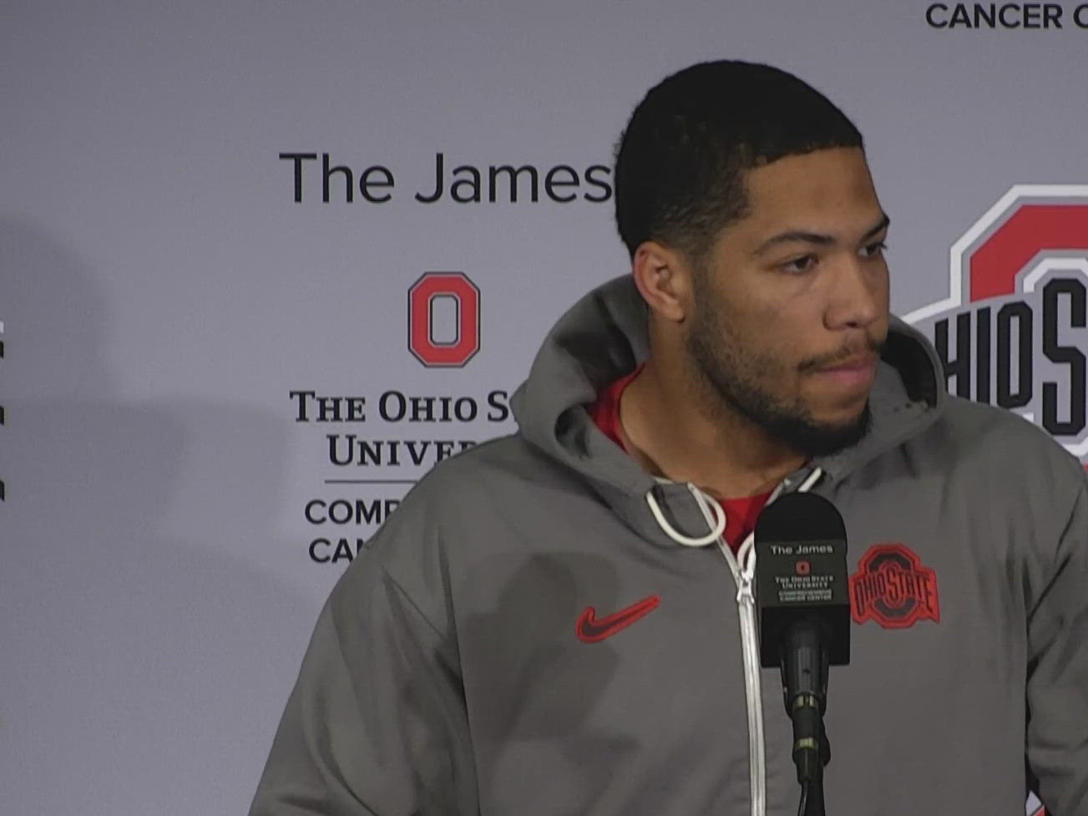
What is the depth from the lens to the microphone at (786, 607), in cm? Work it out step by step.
Opposite edges: (797, 490), (810, 781)
Real size parallel to the image plane ~ 19.3 cm
Size in pixels = sqrt((810 - 797)**2 + (781 - 490)**2) = 291 px
Focal length ~ 9280 px
Depth = focal length * real size / size in pixels = 9280 * 19.3 / 291 = 615.5 cm
